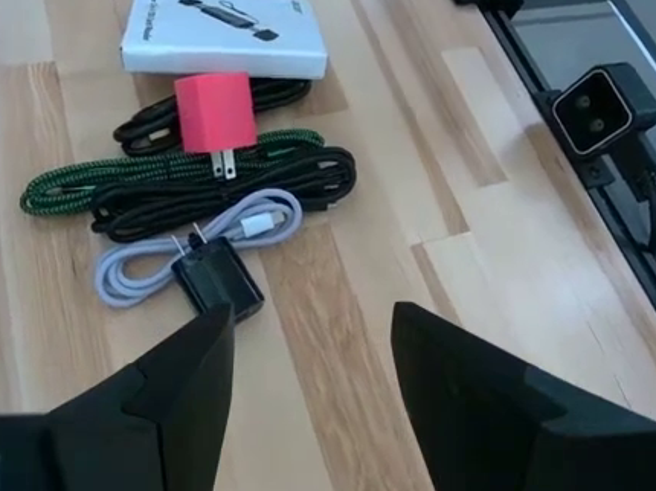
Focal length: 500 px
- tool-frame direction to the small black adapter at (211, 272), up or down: down
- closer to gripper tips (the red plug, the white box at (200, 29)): red plug
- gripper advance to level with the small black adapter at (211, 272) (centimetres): 12
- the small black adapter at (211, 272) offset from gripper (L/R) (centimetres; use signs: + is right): -4
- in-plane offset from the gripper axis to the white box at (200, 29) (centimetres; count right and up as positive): (-5, 7)
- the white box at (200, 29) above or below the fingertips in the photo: above
